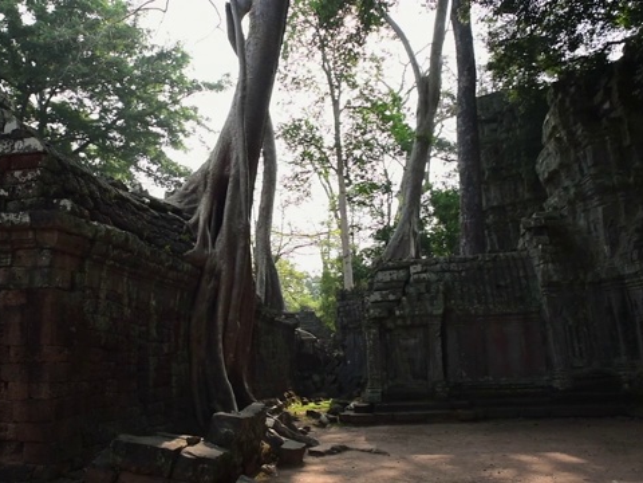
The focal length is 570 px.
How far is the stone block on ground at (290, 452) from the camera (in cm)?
563.5
